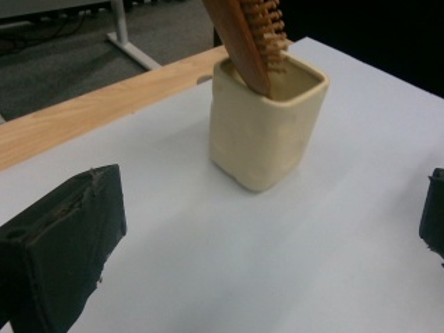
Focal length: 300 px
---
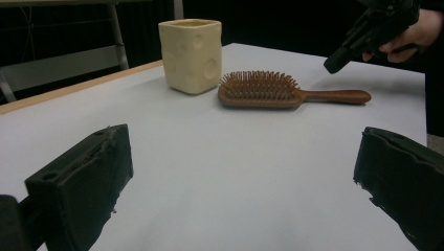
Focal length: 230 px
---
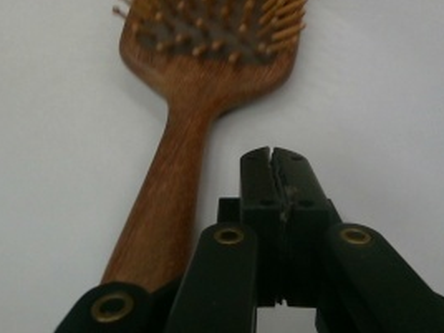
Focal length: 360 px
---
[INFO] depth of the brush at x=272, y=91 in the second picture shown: 33.9 cm.
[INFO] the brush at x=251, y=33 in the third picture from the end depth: 19.6 cm.
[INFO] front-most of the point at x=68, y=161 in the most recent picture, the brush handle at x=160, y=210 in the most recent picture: The brush handle at x=160, y=210 in the most recent picture.
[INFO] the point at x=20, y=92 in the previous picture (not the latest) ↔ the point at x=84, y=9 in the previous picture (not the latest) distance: 73.2 cm.
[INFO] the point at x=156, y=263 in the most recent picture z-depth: 12.1 cm.
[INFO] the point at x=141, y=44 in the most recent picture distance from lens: 16.3 cm.
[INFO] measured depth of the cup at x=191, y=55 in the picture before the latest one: 34.6 cm.
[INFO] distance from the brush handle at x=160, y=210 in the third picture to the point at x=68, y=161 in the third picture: 5.5 cm.
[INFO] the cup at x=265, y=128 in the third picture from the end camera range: 23.8 cm.
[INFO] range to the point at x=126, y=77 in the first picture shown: 156.1 cm.
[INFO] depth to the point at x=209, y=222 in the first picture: 27.8 cm.
